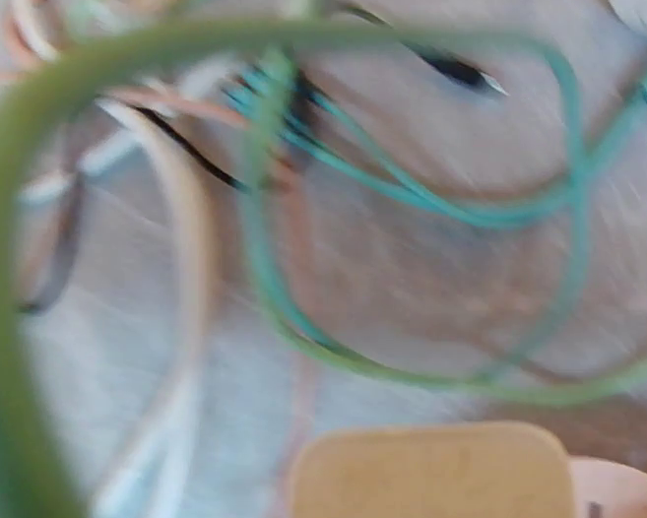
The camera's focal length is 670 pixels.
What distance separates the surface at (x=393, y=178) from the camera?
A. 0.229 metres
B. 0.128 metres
A. 0.229 metres
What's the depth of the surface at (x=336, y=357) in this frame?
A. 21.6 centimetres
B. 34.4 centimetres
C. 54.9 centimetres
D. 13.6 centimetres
A. 21.6 centimetres
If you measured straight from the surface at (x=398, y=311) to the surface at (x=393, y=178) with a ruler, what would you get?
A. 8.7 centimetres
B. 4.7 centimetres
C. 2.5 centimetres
B. 4.7 centimetres
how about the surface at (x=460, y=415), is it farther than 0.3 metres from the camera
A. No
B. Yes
A. No
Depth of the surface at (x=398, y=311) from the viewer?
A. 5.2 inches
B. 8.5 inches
B. 8.5 inches
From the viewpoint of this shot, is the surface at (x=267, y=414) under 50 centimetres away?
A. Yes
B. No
A. Yes
